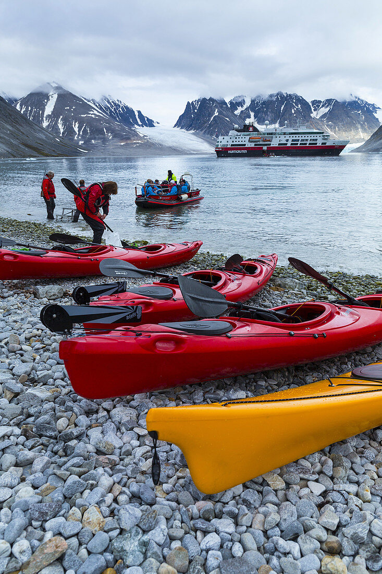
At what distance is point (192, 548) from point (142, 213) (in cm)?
1314

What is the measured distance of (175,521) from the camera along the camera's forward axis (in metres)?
1.75

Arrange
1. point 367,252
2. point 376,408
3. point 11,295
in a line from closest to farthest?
point 376,408
point 11,295
point 367,252

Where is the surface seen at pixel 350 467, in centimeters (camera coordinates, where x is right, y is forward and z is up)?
(106, 217, -120)

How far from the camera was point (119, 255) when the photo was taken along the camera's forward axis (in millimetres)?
5613

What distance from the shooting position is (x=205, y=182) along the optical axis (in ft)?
90.1

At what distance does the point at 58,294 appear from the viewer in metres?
4.65

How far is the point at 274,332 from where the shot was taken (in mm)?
3047

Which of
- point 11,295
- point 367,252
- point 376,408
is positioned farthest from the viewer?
point 367,252

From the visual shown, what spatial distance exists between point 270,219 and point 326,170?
2954 cm

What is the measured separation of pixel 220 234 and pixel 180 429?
8771mm

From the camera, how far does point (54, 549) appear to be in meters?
1.52

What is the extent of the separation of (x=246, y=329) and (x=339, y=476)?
1.32 m

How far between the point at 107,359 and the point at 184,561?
133cm

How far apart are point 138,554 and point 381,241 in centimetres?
1006

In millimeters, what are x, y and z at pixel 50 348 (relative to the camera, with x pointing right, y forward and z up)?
(-1411, 3258, -614)

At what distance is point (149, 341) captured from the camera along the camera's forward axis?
2.56 metres

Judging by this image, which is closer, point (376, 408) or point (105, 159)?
point (376, 408)

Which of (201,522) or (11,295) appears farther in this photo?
(11,295)

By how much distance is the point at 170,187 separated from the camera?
48.5 feet

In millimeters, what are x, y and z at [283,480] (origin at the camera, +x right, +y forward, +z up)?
(585, 2062, -1229)

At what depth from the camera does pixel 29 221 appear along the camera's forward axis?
11109 millimetres

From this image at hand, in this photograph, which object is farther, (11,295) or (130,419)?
(11,295)
